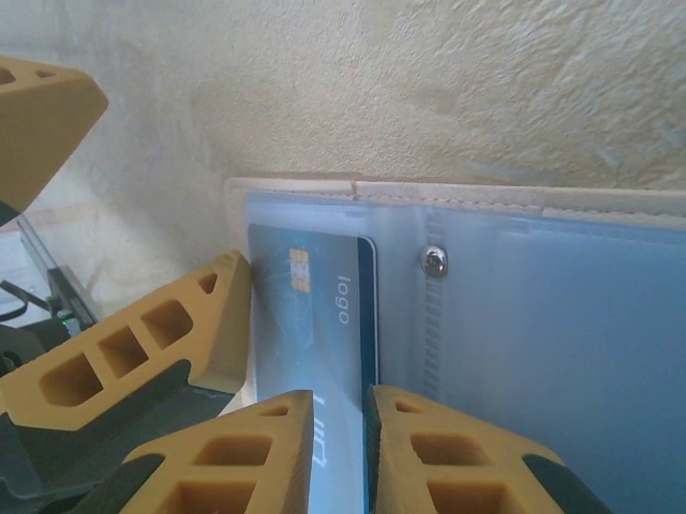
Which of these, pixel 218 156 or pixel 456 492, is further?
pixel 218 156

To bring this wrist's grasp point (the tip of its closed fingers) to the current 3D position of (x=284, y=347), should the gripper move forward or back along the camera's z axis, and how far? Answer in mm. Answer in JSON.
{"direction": "forward", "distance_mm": 38}

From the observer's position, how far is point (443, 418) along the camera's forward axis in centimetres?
7.6

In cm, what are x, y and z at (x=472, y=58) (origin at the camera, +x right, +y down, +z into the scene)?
(2.3, -3.5, 7.5)

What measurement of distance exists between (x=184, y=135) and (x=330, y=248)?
0.088m

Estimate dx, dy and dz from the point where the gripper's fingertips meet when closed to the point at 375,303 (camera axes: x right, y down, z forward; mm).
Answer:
(8, -22, 9)

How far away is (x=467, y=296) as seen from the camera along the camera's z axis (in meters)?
0.085

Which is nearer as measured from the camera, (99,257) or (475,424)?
(475,424)

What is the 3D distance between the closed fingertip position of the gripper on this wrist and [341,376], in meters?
0.023

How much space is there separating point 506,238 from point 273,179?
0.238 ft

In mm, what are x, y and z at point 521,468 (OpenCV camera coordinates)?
(26, 31, 61)

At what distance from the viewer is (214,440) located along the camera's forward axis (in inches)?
2.79

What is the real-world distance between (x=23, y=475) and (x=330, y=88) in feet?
0.342

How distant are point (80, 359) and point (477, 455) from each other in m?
0.088

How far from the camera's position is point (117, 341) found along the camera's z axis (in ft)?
0.338

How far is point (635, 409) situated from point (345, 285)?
6.4 cm

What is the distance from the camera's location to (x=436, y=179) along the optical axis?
0.086m

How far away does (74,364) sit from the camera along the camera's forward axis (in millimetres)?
97

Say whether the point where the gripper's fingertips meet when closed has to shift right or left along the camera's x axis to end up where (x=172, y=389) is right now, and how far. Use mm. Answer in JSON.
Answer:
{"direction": "left", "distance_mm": 39}

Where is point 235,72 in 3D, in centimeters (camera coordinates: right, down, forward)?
(-3.2, -5.5, 12.8)

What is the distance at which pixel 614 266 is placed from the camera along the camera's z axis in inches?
2.56

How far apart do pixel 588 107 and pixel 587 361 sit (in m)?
0.041

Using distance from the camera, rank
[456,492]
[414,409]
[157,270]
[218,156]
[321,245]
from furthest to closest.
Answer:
[157,270] > [218,156] > [321,245] > [414,409] > [456,492]

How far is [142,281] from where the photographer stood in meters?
0.241

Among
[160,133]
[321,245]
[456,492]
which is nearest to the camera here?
[456,492]

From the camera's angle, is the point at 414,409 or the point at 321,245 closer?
the point at 414,409

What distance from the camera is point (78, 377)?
0.325 feet
